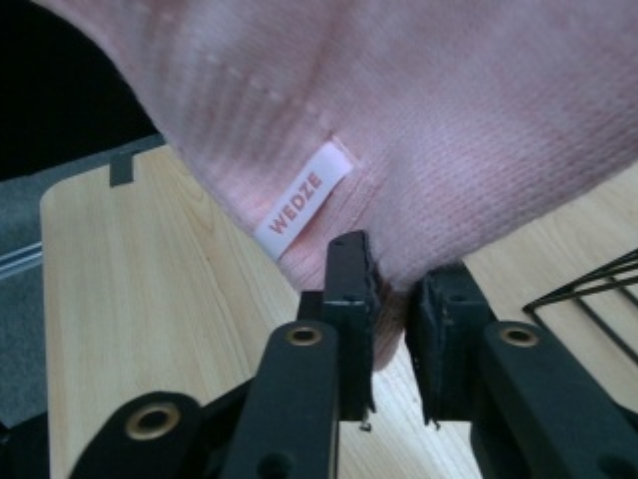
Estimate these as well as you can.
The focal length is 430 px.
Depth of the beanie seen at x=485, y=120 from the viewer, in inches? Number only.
3.5
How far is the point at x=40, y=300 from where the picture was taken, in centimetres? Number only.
117.8
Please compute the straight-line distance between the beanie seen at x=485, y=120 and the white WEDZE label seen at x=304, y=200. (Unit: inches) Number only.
2.7
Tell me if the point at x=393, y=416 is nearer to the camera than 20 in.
Yes
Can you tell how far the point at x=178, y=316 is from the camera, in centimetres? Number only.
30.0
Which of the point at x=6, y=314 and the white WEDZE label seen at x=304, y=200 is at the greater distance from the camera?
point at x=6, y=314
